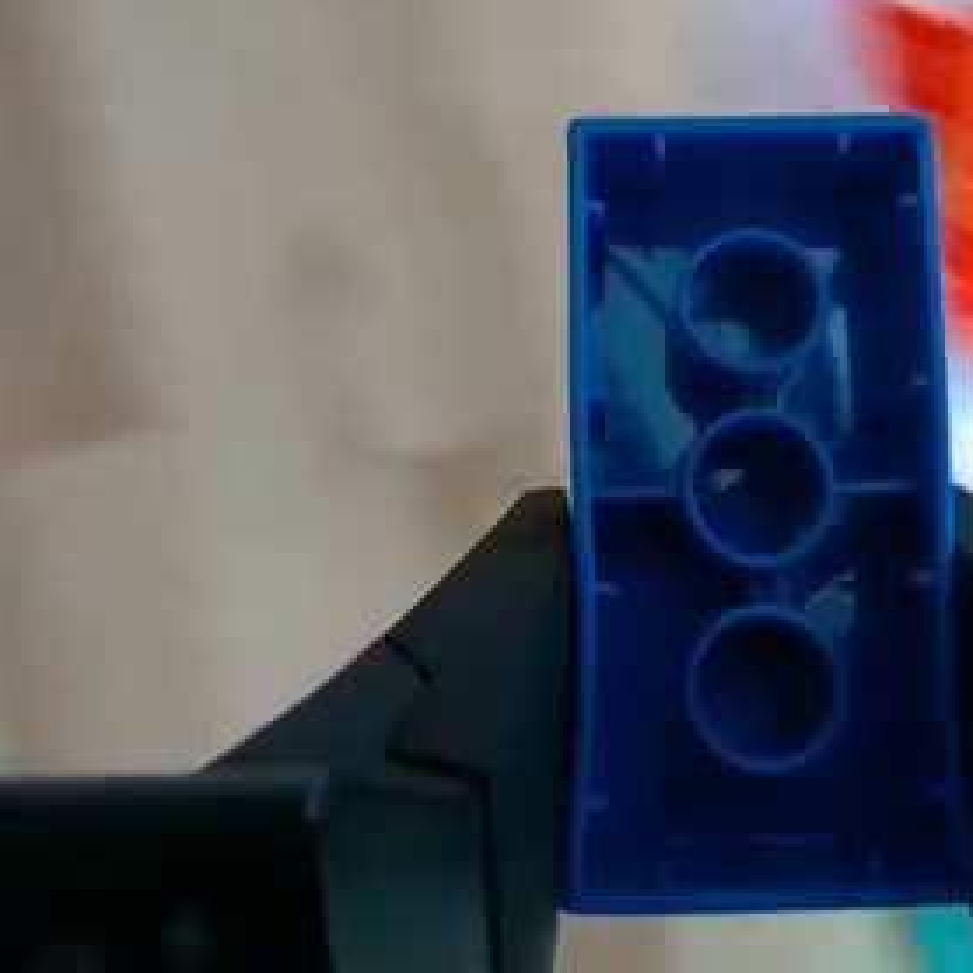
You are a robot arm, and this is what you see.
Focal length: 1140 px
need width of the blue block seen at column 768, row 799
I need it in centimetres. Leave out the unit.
2.9
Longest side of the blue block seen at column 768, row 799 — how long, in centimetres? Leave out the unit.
6.1
